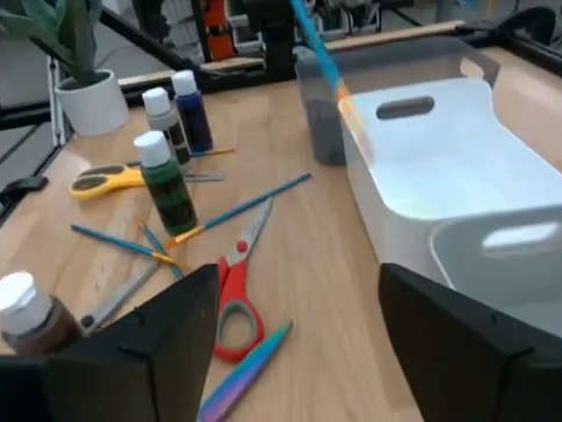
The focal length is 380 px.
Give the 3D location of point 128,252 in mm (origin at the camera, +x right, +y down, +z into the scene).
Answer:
(-146, 40, 352)

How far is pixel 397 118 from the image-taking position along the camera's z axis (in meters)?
0.387

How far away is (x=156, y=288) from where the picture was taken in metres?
0.311

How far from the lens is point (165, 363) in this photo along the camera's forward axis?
6.3 cm

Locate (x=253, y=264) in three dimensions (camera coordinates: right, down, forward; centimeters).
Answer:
(-2.4, 4.6, 32.2)

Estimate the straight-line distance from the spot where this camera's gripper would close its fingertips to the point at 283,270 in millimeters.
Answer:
206

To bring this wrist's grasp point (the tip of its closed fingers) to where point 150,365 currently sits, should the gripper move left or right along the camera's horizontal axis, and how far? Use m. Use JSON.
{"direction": "left", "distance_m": 0.024}

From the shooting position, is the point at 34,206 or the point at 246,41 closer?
the point at 34,206

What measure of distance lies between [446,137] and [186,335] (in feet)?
1.272

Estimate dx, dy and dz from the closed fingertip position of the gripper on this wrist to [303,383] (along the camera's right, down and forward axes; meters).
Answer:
(0.010, 0.089, 0.126)

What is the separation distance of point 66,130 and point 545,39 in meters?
0.806

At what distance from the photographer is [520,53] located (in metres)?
0.608

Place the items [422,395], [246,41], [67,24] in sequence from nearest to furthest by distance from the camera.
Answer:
[422,395] → [67,24] → [246,41]

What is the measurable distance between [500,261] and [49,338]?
266mm

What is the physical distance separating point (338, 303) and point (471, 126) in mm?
229

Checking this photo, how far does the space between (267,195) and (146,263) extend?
138mm

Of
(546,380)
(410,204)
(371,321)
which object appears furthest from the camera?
(410,204)

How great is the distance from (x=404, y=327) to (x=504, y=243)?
17.8cm

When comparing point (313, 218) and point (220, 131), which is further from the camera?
point (220, 131)

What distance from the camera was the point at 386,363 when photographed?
0.789ft

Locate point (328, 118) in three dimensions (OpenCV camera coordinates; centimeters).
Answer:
(4.8, -9.4, 39.1)

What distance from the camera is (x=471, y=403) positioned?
0.069m

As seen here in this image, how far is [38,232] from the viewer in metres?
0.395

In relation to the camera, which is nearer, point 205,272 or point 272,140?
point 205,272

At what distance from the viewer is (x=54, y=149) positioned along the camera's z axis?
1.837ft

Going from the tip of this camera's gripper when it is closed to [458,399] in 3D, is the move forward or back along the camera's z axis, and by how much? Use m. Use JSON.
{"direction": "back", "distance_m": 0.037}

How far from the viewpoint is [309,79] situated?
0.448 meters
